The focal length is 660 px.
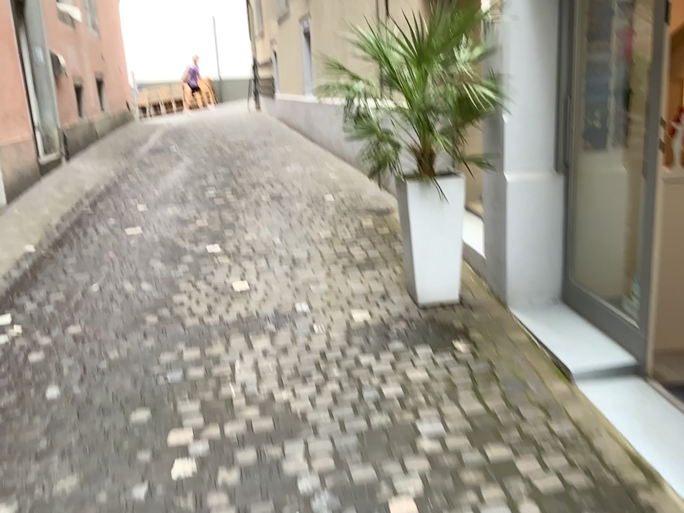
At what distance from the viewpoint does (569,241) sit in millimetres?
3572

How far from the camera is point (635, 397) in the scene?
260 centimetres

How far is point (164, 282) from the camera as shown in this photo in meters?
4.21

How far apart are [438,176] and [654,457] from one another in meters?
1.74

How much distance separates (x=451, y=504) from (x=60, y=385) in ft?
6.12

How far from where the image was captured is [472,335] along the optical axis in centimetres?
326

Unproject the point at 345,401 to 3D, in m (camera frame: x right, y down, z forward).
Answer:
(0.01, 0.59, 2.71)

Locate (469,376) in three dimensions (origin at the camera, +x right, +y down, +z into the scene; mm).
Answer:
(554, 518, 2860)

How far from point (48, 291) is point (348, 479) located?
2.74 metres

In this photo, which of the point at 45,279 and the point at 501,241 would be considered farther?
the point at 45,279

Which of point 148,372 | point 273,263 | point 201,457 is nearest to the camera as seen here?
point 201,457

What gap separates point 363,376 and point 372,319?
601 mm

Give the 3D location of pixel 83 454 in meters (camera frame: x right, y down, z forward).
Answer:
(-0.96, 0.73, 2.49)

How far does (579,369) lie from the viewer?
2795mm

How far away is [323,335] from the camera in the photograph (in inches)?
131

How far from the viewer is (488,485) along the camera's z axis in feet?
7.02

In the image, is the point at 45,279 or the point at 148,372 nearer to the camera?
the point at 148,372

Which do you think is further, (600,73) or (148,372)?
(600,73)

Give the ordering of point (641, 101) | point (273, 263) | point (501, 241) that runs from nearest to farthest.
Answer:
point (641, 101)
point (501, 241)
point (273, 263)

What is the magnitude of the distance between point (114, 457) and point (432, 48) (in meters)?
2.27

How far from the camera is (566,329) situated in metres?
3.23

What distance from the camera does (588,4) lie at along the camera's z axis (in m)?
3.31

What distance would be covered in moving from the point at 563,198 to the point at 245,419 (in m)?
1.98
